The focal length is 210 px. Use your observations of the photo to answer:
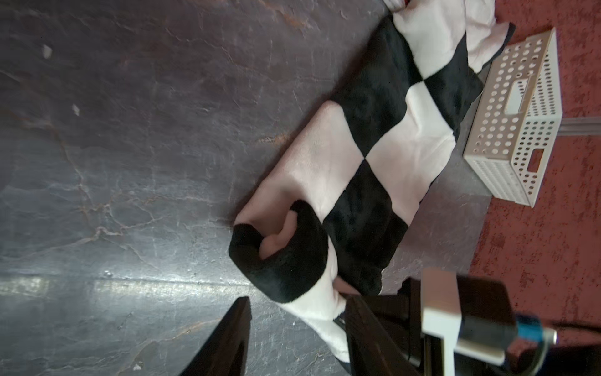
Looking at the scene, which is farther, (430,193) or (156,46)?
(430,193)

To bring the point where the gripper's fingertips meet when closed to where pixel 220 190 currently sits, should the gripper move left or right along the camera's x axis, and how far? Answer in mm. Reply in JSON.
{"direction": "left", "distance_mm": 68}

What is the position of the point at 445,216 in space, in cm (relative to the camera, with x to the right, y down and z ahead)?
(32.4, 6.2, 46.2)

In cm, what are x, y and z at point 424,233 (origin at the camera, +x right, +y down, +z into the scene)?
(25.2, 8.9, 41.9)

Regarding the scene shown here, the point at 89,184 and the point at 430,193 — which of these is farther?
the point at 430,193

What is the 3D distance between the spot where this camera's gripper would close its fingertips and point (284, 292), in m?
0.076

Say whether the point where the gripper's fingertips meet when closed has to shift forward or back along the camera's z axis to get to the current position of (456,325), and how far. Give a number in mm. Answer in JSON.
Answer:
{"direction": "forward", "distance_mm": 38}

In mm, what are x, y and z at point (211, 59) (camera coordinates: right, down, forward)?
(-67, -91, 162)

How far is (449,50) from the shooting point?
26.0 cm

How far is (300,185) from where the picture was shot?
20.7 centimetres

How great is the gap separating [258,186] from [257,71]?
0.095 m

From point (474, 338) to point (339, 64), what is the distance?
246 mm

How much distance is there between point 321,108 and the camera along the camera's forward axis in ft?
0.725

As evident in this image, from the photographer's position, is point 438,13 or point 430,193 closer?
point 438,13

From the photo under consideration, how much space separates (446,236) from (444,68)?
364 millimetres

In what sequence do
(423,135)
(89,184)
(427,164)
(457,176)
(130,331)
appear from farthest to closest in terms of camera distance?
(457,176) → (427,164) → (423,135) → (130,331) → (89,184)

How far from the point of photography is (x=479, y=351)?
134mm

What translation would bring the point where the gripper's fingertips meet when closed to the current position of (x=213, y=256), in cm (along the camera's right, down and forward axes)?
(-7.6, 0.8, 9.2)

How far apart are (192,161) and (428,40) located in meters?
0.298

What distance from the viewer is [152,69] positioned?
0.143 m

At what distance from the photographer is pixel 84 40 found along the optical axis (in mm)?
123

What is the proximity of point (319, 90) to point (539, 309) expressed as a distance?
31.01 inches

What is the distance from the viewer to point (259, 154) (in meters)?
0.196

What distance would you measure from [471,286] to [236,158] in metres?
0.196

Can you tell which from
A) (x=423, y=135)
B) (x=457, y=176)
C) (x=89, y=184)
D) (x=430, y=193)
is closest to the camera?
(x=89, y=184)

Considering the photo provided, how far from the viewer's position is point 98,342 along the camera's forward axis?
0.494 ft

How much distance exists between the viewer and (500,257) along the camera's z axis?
0.629 metres
